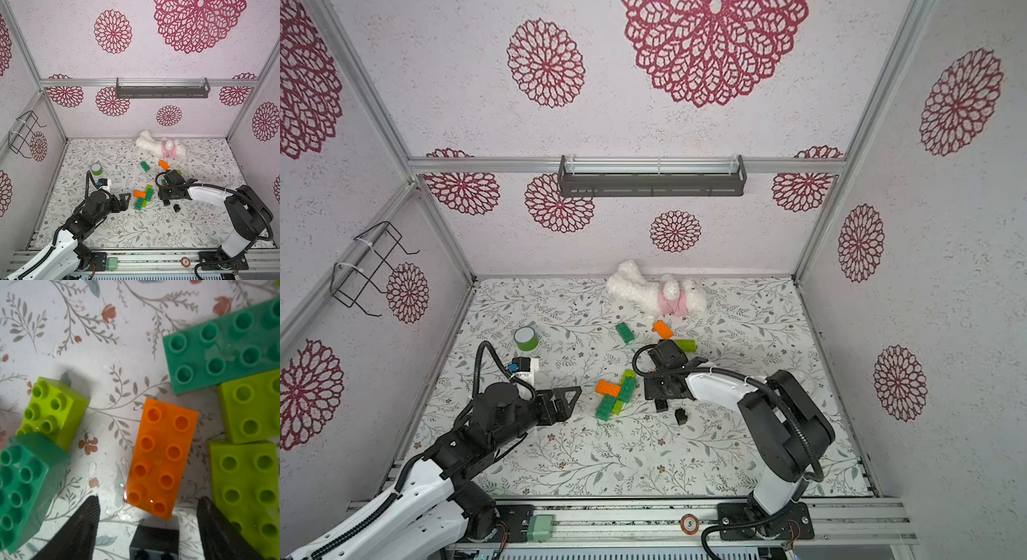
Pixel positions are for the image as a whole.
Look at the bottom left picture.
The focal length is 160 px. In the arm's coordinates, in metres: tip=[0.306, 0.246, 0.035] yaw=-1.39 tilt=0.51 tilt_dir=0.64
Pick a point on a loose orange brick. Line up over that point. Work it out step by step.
Loose orange brick: pixel (162, 459)
Where the gripper would land: (149, 506)
Gap right in the picture ~ 0.008 m
Gap up in the picture ~ 0.028 m
Picture right, in the arm's axes = (cos(yaw), sin(yaw)) = (cos(-1.39), sin(-1.39)) = (0.180, -0.984)
Picture up, in the arm's axes = (-sin(yaw), cos(yaw)) = (0.984, 0.180)
Move = gap right * picture right + gap up * picture up = 0.008 * (0.180, -0.984) + 0.028 * (0.984, 0.180) = (0.029, -0.003) m
Target = tip + move = (0.306, 0.246) + (0.029, -0.003) = (0.335, 0.243) m
Distance to move = sqrt(0.029**2 + (-0.003)**2) = 0.029 m
Already lined up (within 0.02 m)? 0.029 >= 0.02, so no
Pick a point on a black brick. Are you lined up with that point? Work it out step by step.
Black brick: pixel (155, 542)
Where the gripper would land: (149, 506)
Gap right in the picture ~ 0.002 m
Gap up in the picture ~ -0.027 m
Picture right, in the arm's axes = (cos(yaw), sin(yaw)) = (cos(-1.39), sin(-1.39)) = (0.180, -0.984)
Picture up, in the arm's axes = (-sin(yaw), cos(yaw)) = (0.984, 0.180)
Move = gap right * picture right + gap up * picture up = 0.002 * (0.180, -0.984) + (-0.027) * (0.984, 0.180) = (-0.026, -0.007) m
Target = tip + move = (0.306, 0.246) + (-0.026, -0.007) = (0.280, 0.239) m
Distance to move = sqrt((-0.026)**2 + (-0.007)**2) = 0.027 m
Lined up (within 0.02 m)? 0.027 >= 0.02, so no
